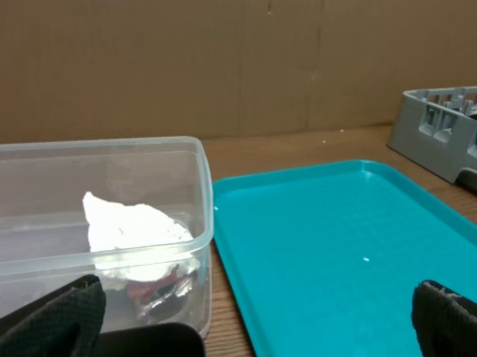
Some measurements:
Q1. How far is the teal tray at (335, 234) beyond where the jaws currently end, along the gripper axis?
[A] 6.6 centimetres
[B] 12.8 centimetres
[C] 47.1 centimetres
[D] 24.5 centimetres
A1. [D] 24.5 centimetres

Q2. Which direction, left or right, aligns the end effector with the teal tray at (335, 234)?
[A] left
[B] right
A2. [B] right

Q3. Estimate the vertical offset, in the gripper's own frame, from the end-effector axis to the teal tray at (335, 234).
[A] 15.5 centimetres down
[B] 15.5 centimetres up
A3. [A] 15.5 centimetres down

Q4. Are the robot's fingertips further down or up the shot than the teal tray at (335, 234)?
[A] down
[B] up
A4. [A] down

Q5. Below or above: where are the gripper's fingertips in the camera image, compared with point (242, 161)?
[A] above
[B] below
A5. [B] below

